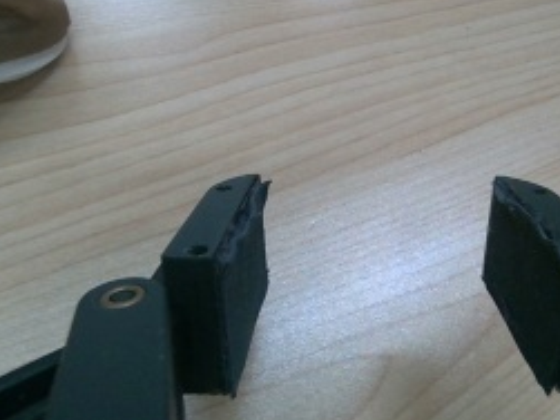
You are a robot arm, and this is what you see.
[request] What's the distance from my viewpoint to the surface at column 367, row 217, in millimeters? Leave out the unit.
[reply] 141
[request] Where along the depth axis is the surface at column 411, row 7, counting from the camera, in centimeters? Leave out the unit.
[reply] 21.2
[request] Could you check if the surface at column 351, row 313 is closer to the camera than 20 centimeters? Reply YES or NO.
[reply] YES.
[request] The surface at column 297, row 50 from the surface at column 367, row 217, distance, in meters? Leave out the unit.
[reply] 0.077
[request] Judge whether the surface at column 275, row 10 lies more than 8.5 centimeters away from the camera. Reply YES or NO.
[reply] YES.
